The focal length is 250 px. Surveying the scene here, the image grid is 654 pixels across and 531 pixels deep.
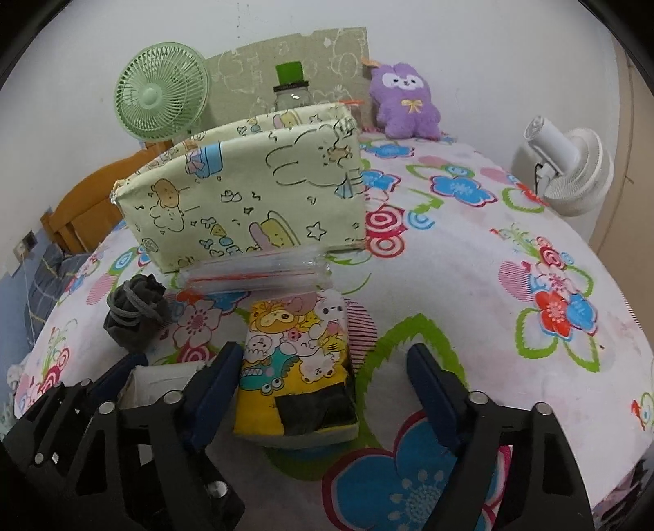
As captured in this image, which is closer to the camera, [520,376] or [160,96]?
[520,376]

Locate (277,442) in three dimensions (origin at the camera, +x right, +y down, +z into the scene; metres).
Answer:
(-0.020, 0.067, 0.087)

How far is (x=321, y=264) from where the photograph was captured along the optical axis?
15.6 centimetres

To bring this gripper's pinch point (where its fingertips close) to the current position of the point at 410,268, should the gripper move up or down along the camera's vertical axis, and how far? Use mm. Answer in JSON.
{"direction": "up", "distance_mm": 44}

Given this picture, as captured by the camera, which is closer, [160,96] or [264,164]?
[264,164]

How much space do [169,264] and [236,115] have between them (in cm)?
53.0

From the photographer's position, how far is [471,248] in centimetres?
17.4

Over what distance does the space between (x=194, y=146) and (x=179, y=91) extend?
0.21m

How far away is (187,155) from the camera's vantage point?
131 millimetres

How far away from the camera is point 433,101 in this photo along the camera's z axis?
48.2 cm

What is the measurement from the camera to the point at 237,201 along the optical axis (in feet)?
0.52

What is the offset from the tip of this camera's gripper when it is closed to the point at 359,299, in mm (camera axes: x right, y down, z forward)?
(21, -24, 27)

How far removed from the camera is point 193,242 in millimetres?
179

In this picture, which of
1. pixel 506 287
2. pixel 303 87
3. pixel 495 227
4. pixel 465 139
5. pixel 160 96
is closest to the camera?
pixel 506 287

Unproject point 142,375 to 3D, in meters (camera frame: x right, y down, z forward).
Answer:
(-0.105, 0.055, 0.109)

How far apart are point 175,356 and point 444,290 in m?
0.18

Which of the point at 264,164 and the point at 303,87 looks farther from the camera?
the point at 303,87

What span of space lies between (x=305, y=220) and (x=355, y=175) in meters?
0.05

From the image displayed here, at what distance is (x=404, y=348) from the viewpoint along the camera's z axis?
0.13 m

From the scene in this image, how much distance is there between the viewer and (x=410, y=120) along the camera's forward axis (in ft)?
1.32

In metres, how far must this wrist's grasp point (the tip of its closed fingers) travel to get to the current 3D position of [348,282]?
0.05

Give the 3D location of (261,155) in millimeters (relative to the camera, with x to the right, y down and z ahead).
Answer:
(-38, -75, 135)

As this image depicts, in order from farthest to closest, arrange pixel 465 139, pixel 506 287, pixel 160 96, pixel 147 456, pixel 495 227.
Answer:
pixel 465 139 → pixel 160 96 → pixel 495 227 → pixel 506 287 → pixel 147 456

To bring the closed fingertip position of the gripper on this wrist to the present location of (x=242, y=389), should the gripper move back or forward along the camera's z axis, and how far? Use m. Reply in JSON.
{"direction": "back", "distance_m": 0.031}

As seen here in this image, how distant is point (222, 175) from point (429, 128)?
0.45 m

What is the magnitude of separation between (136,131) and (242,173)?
44.9 cm

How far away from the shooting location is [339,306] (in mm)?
123
